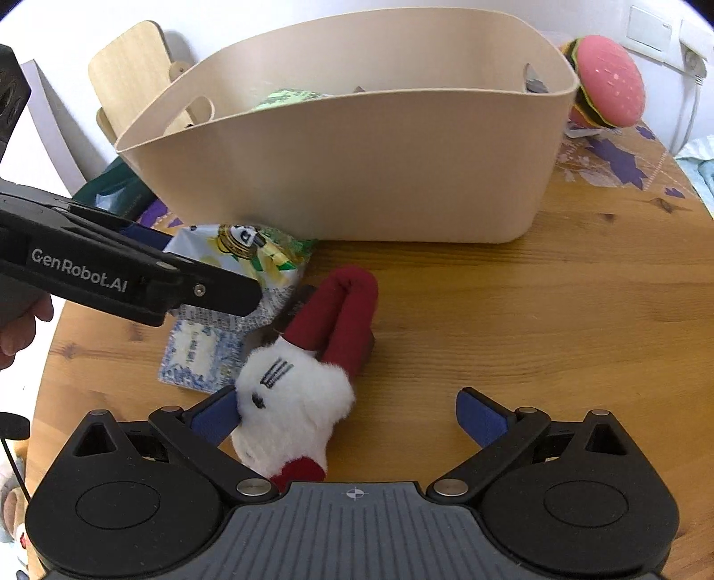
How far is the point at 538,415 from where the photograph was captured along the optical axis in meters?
0.083

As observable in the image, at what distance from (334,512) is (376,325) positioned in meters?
0.147

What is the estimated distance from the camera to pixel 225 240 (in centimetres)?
15.1

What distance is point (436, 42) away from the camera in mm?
215

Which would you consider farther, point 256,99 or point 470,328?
point 256,99

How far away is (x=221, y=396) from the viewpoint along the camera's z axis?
11.2 centimetres

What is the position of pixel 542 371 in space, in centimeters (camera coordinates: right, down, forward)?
(10.1, 3.2, 16.0)

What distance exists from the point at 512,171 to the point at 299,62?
252 millimetres

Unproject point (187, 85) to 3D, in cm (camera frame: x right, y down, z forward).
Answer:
(-15.5, -20.8, 22.4)

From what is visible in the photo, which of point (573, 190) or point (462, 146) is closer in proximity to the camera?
point (462, 146)

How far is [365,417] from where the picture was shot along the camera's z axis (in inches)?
6.68

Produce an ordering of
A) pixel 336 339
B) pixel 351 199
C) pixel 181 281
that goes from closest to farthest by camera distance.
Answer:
pixel 181 281 < pixel 336 339 < pixel 351 199

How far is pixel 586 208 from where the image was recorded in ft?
0.665

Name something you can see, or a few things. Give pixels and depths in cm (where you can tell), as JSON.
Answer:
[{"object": "wooden table", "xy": [513, 312], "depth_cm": 17.9}, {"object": "burger toy", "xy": [607, 85]}, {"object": "bin", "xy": [357, 179], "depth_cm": 15.8}, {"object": "small blue-white packet", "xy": [197, 353], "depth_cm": 18.4}]

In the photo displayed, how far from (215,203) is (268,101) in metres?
0.121

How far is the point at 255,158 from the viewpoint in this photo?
15.1 cm

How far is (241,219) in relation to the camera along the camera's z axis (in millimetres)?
209

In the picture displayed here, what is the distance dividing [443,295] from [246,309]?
4.42 inches
